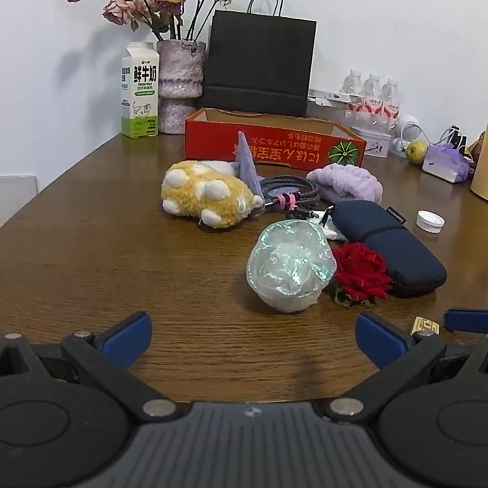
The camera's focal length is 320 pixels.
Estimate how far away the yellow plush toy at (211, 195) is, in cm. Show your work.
Physical size ≈ 5.4 cm
Edges: (203, 222), (219, 172)
Size in pixels = √((219 − 203)² + (222 − 172)²) = 52 px
Distance = focal length × physical size / size in pixels = 320 × 5.4 / 52 = 33.2 cm
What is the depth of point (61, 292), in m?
0.217
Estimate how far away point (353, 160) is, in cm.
55.6
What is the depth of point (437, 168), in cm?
69.6
